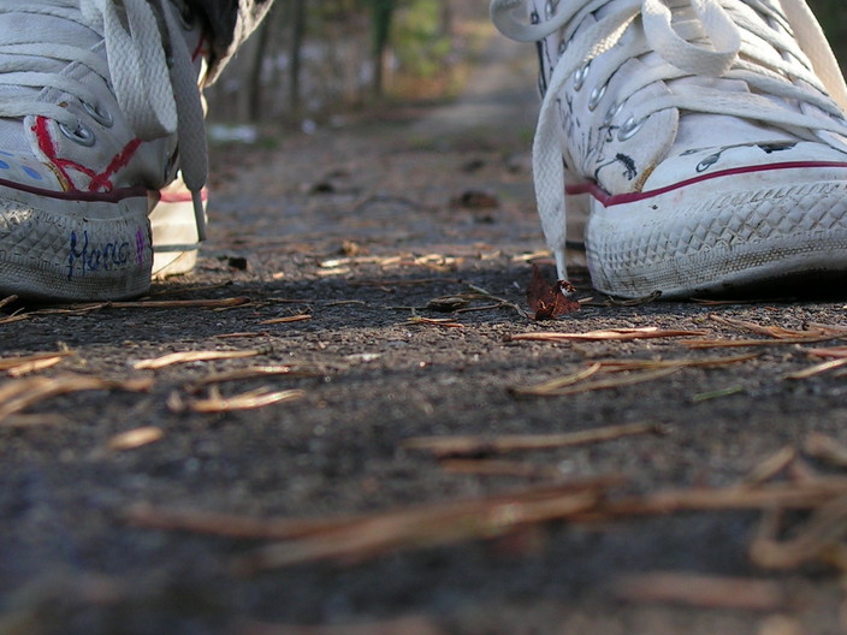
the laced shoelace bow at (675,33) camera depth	17.9 in
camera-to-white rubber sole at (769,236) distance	16.1 in
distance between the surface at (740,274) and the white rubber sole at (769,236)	0.5 in
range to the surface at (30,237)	16.2 in
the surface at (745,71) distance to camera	17.8 in
